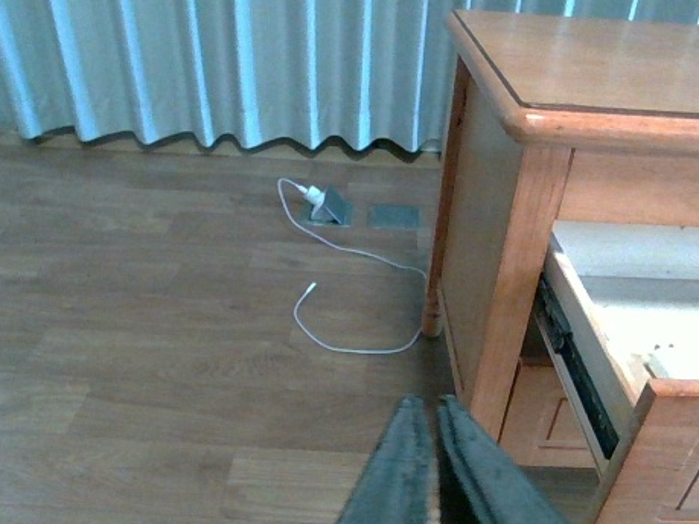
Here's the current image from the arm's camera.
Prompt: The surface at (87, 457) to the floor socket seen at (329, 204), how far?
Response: about 0.80 metres

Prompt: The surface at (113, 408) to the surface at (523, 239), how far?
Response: about 0.65 metres

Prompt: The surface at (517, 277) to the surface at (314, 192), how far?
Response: about 0.94 metres

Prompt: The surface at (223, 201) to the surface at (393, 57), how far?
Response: about 0.57 metres

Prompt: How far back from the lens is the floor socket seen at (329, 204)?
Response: about 1.42 metres

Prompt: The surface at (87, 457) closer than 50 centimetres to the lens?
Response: no

